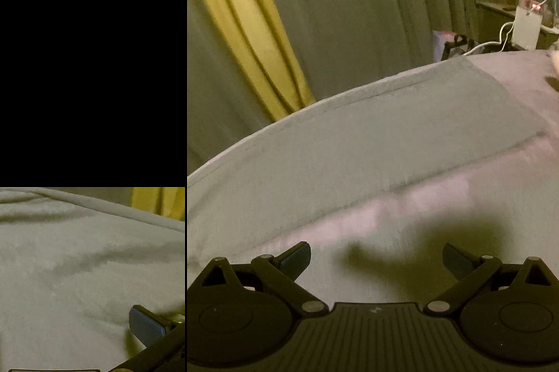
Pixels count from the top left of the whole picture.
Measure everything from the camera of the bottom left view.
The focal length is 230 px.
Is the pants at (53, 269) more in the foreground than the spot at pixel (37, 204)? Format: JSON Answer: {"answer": true}
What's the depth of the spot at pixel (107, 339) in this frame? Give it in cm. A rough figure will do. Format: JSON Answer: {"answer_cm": 18}
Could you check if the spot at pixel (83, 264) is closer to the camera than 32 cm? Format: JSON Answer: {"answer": true}
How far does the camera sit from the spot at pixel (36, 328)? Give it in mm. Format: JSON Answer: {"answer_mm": 176}
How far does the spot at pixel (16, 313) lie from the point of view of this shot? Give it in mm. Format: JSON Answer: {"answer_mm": 184}
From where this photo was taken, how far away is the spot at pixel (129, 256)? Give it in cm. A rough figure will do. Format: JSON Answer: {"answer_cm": 27}
